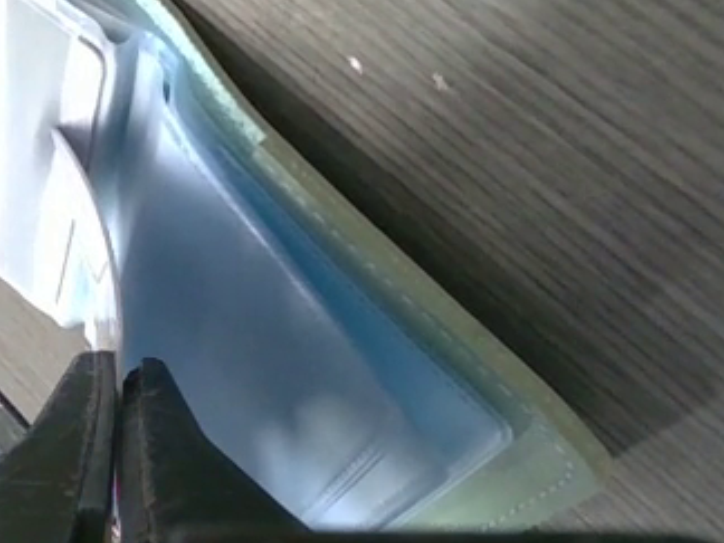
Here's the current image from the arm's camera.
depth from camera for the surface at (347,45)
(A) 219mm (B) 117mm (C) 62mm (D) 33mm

B

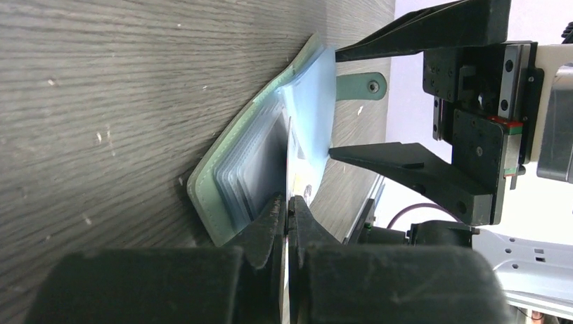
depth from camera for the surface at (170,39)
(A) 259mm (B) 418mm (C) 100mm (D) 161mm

C

